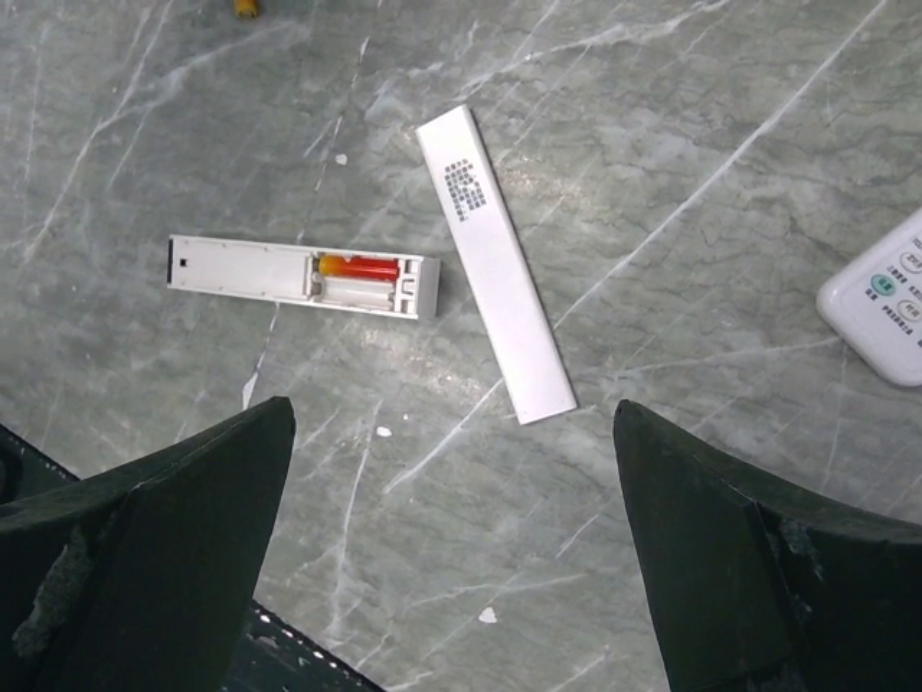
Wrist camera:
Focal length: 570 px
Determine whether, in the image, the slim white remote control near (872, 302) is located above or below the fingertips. above
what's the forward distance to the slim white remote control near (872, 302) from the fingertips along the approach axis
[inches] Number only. 2.5
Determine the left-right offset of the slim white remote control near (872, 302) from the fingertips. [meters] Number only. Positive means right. +0.151
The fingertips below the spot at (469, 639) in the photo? no
